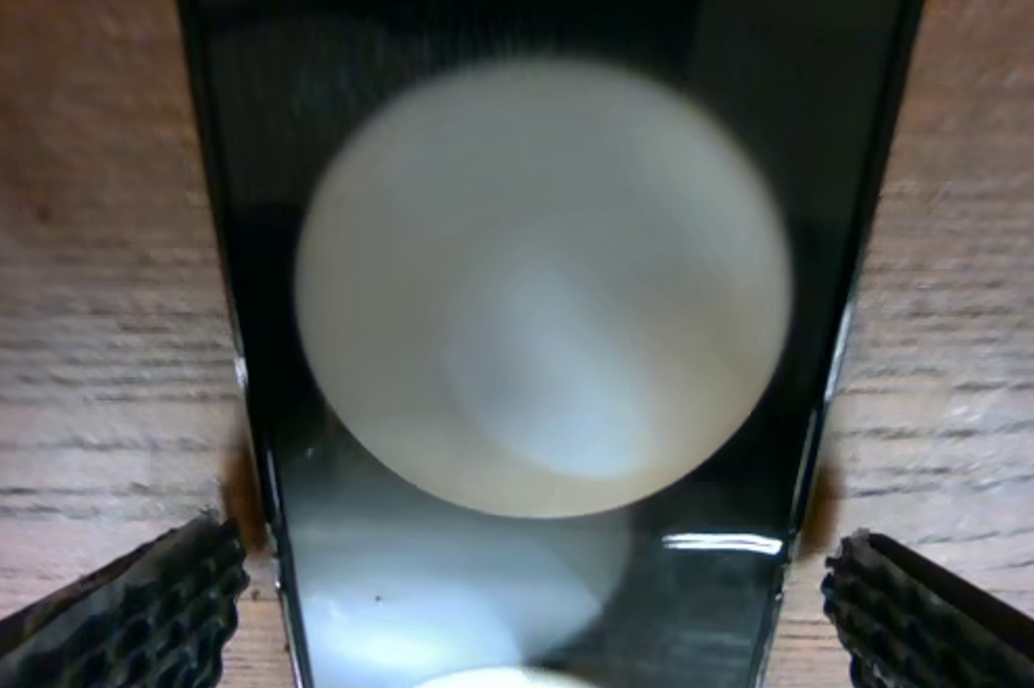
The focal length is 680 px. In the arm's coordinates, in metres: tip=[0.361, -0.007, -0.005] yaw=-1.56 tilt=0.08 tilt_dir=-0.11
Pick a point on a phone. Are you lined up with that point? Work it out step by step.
Phone: at (622, 597)
Going straight down, the gripper lands at: (544, 564)
Error right in the image ≈ 0.012 m
Error up in the image ≈ -0.006 m
Image right, in the arm's axes = (cos(yaw), sin(yaw)) = (cos(-1.56), sin(-1.56)) = (0.011, -1.000)
Image up, in the arm's axes = (-sin(yaw), cos(yaw)) = (1.000, 0.011)
Move = error right × image right + error up × image up = 0.012 × (0.011, -1.000) + (-0.006) × (1.000, 0.011) = (-0.006, -0.012) m
Target = tip + move = (0.361, -0.007) + (-0.006, -0.012) = (0.355, -0.019) m
Length of the move = √((-0.006)² + (-0.012)²) = 0.013 m
Lined up (within 0.02 m)? 0.013 < 0.02, so yes
